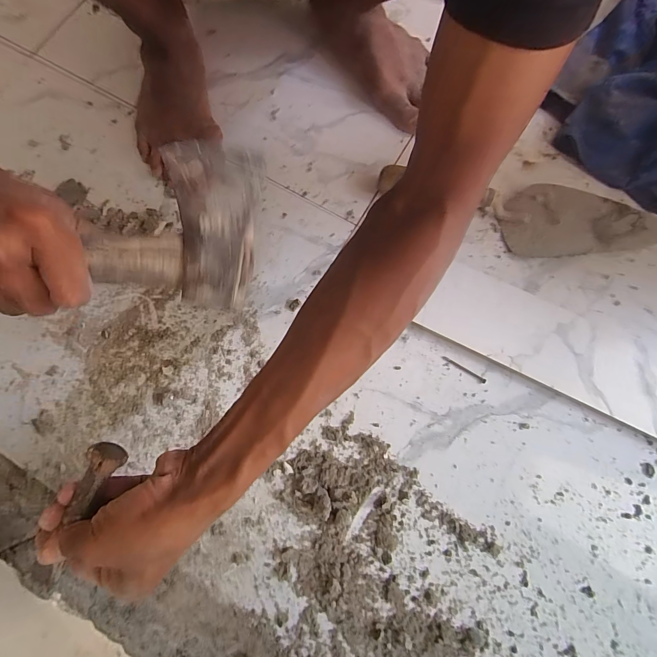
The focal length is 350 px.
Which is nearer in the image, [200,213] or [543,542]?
[200,213]

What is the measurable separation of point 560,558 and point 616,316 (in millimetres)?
262

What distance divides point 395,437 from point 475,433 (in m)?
0.08

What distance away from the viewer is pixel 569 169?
425 millimetres

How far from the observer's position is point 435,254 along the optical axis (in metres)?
0.22

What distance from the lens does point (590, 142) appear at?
418 millimetres

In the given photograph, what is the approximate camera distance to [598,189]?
423 millimetres

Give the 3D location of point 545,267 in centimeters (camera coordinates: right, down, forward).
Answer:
(25.1, -7.1, 40.1)

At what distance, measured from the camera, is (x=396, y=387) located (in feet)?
1.25

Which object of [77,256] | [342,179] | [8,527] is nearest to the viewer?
[77,256]

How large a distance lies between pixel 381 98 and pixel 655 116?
32.0cm

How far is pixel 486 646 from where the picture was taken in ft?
1.06

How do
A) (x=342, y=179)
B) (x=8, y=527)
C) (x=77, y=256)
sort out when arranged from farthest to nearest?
1. (x=342, y=179)
2. (x=8, y=527)
3. (x=77, y=256)

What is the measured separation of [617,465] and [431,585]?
0.733 ft

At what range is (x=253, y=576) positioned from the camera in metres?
0.34

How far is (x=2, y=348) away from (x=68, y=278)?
0.28m

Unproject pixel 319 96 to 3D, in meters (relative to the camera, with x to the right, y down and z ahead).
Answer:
(-0.012, -0.301, 0.451)

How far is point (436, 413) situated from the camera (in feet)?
1.22

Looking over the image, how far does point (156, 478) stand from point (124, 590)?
0.07m

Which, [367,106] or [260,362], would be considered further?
[367,106]

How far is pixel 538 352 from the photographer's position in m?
0.38

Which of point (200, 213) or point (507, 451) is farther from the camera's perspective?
point (507, 451)

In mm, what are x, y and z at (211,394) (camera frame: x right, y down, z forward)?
(-128, 72, 380)
